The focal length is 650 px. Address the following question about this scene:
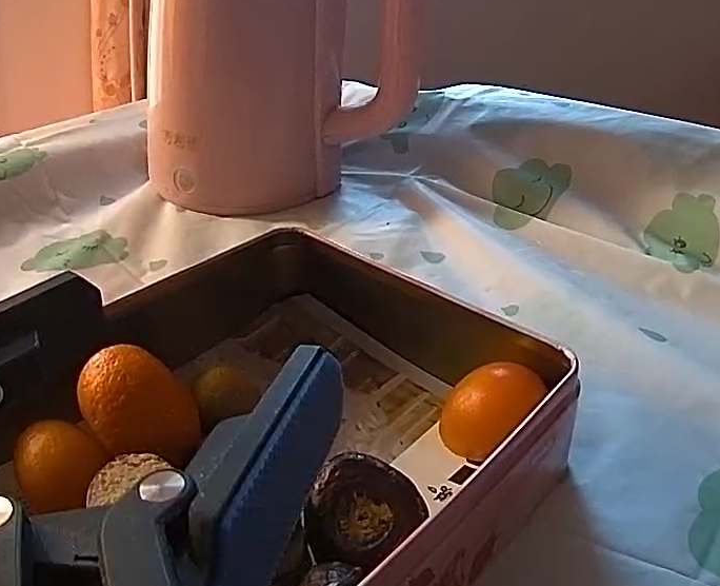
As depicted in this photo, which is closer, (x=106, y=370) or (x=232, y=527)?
(x=232, y=527)

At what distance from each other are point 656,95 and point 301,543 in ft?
6.133

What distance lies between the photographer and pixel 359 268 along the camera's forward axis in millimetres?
269

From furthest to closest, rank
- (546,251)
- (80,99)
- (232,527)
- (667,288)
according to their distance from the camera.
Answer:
(80,99)
(546,251)
(667,288)
(232,527)

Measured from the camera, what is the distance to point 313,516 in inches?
7.17

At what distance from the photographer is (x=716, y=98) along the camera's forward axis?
1850 millimetres

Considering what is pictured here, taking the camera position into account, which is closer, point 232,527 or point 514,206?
point 232,527

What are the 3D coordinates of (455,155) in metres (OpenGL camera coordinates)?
(0.060, 0.088, -0.404)

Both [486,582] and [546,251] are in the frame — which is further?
[546,251]

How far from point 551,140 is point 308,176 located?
0.511 feet

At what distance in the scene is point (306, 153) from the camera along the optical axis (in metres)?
0.401

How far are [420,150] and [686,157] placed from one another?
0.571 feet

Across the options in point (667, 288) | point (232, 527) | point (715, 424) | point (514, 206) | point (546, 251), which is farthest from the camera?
point (514, 206)

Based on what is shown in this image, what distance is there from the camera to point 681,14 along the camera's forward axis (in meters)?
1.600

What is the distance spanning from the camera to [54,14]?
88.7 cm

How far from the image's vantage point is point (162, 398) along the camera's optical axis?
204 mm

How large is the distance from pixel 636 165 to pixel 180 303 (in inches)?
10.38

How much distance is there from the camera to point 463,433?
214 millimetres

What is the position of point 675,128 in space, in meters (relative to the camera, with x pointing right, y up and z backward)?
(0.193, 0.100, -0.355)

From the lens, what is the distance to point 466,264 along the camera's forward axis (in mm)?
338

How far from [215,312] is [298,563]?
0.424 feet

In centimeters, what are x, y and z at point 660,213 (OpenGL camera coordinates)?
(16.8, 4.3, -33.4)

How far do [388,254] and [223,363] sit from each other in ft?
0.387
